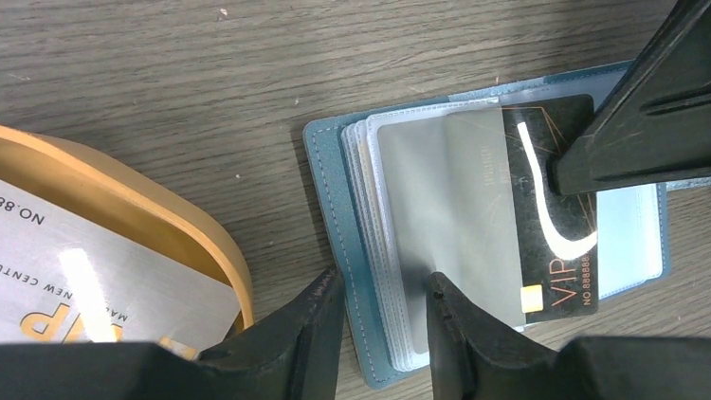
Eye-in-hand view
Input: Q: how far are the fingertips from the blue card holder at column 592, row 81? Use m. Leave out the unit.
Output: 0.120
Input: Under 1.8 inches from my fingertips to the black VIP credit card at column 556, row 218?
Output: no
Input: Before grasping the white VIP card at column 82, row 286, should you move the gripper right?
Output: no
